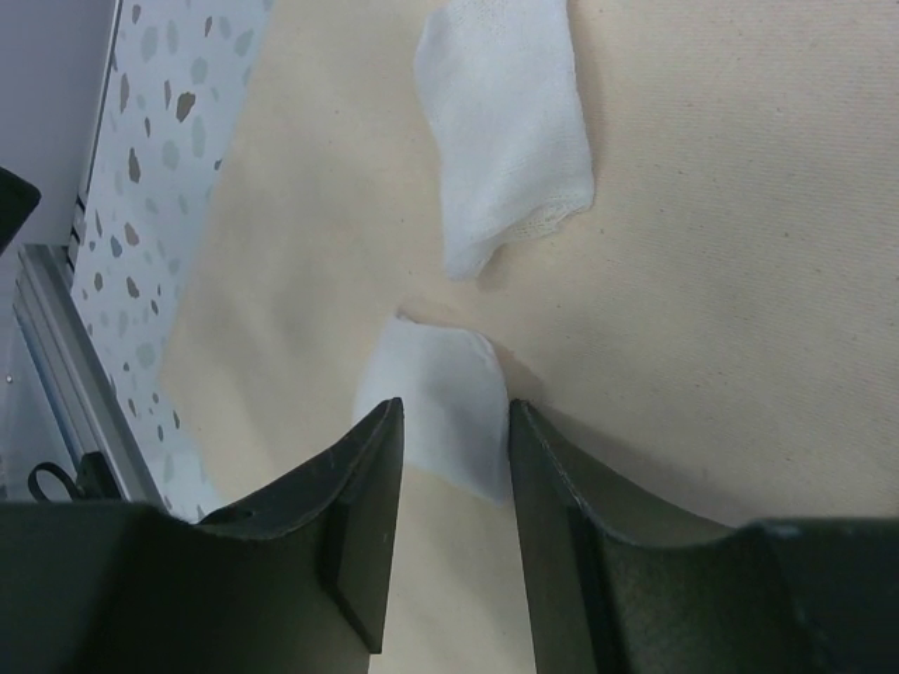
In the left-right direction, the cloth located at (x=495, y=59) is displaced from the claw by 1.0 cm right.
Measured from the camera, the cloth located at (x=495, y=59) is 14.1 cm away.
